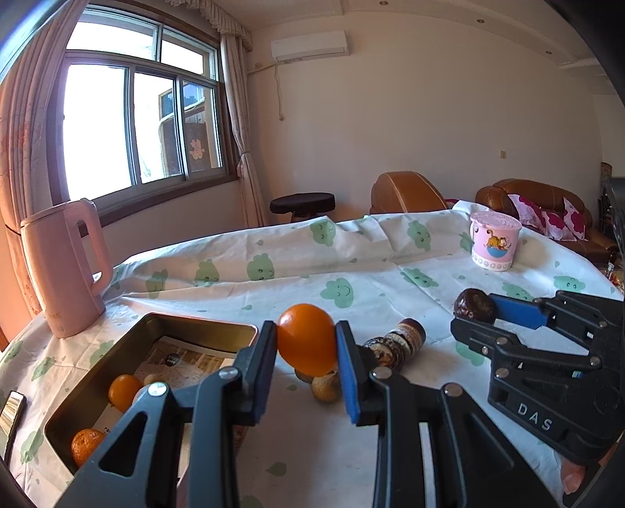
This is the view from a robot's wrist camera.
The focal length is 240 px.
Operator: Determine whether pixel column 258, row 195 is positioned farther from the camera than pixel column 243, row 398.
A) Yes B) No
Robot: A
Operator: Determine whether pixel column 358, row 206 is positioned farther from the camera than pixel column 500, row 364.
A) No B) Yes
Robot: B
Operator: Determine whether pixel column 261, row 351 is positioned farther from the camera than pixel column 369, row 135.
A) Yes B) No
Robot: B
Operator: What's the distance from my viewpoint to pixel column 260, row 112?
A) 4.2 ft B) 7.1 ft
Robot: B
